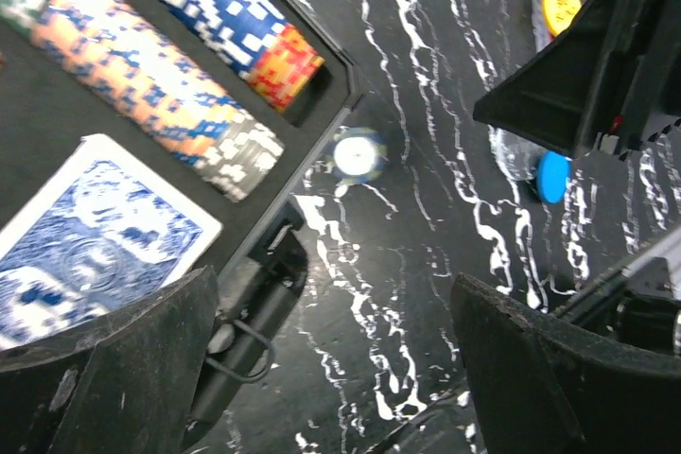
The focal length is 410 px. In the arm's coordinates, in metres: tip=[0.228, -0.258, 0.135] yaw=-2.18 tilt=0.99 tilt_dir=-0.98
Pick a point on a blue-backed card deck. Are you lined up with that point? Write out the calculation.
Blue-backed card deck: at (85, 246)
Where the gripper would land, going straight down: (264, 266)
Gap right in the picture: about -0.080 m
Gap up in the picture: about 0.012 m
Picture right, in the arm's axes = (cos(yaw), sin(yaw)) = (cos(-2.18), sin(-2.18)) = (-0.572, -0.820)
Picture up, in the arm's axes = (-sin(yaw), cos(yaw)) = (0.820, -0.572)
Move = gap right * picture right + gap up * picture up = -0.080 * (-0.572, -0.820) + 0.012 * (0.820, -0.572) = (0.056, 0.059) m
New position = tip + move = (0.228, -0.258) + (0.056, 0.059) = (0.284, -0.199) m
Distance to move = sqrt(0.056^2 + 0.059^2) = 0.081 m
Lined up (within 0.02 m)? 0.081 >= 0.02, so no
